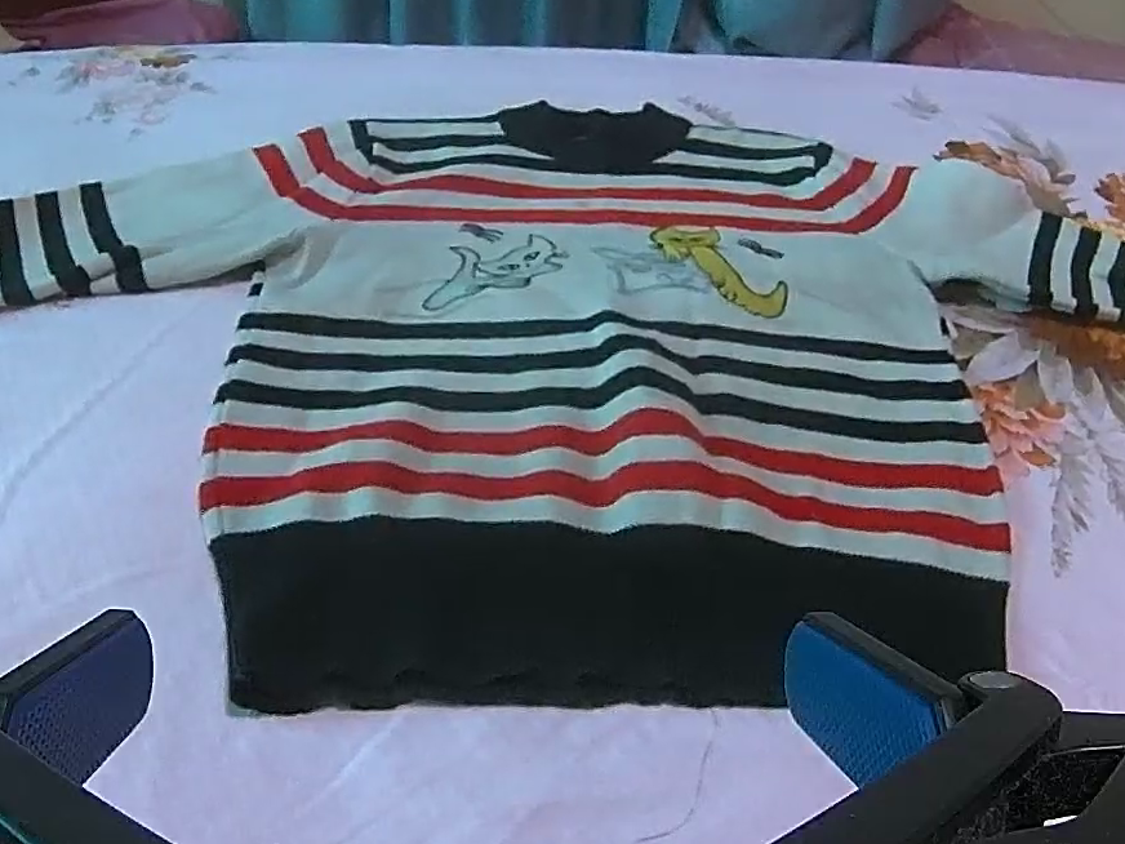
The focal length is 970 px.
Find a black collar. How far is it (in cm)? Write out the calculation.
Position in the image: (597, 138)
Edge pixels: (504, 135), (683, 140)
Size in the image = √((683 - 504)² + (140 - 135)²) = 179 px
True size ≈ 14.3 cm
Distance from the camera = focal length × true size / size in the image = 970 × 14.3 / 179 = 77.5 cm
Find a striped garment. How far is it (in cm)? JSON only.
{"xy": [576, 400], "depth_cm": 50.1}
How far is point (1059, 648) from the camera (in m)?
0.373
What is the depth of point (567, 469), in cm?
46.1
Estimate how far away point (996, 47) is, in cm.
169.3
